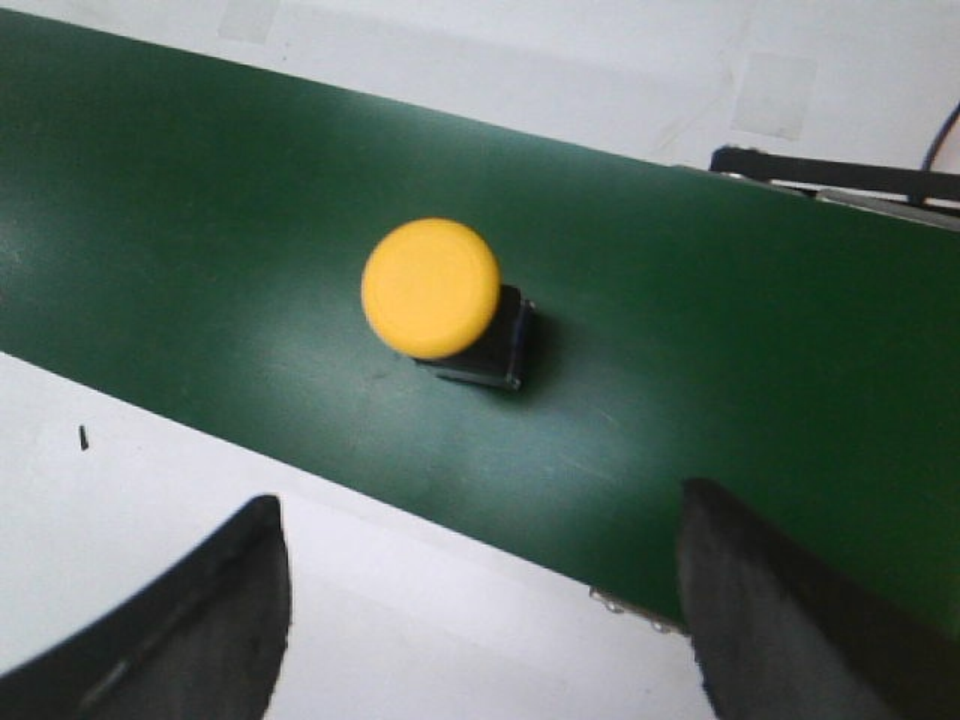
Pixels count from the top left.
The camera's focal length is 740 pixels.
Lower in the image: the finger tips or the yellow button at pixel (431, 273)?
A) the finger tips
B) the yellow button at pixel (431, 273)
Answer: A
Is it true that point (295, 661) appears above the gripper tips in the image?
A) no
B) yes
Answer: A
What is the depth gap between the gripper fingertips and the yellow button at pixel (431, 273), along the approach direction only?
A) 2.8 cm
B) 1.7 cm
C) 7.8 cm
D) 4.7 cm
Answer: C
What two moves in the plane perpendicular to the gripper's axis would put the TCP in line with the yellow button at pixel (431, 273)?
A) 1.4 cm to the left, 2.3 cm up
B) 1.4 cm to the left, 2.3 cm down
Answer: A
